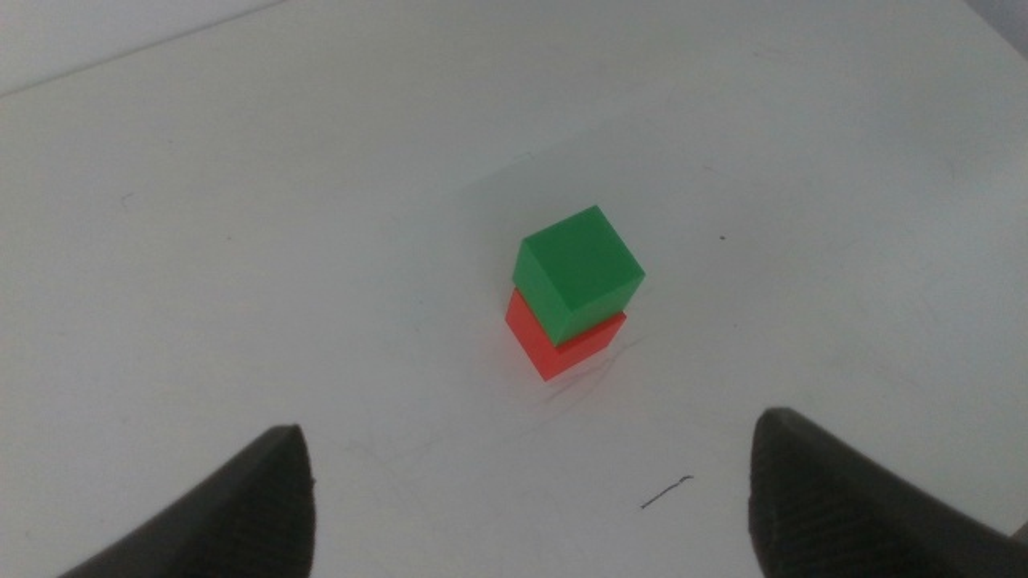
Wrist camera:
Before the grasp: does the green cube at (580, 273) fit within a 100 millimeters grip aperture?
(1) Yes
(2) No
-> (1) Yes
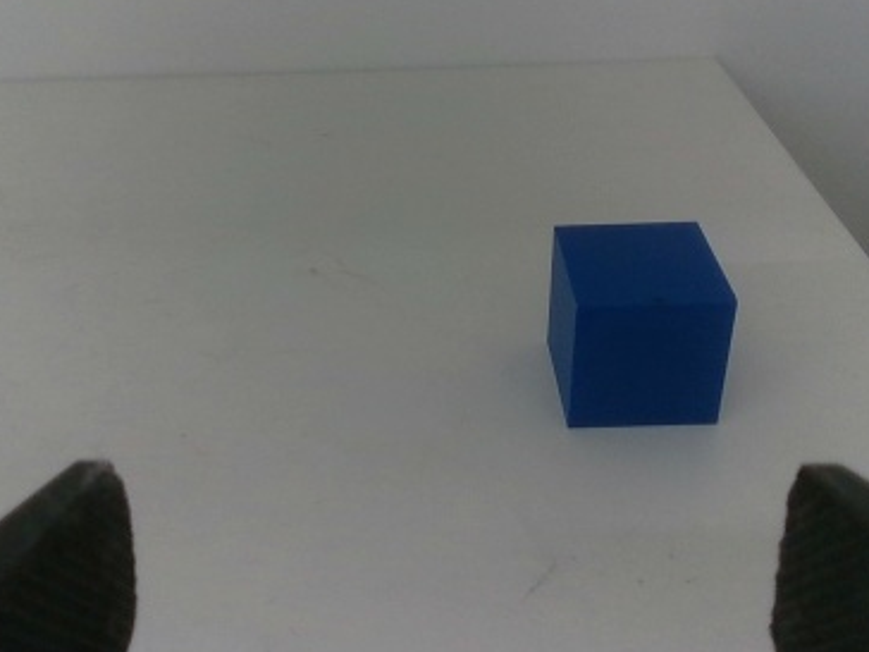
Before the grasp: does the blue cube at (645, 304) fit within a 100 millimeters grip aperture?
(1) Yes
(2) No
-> (1) Yes
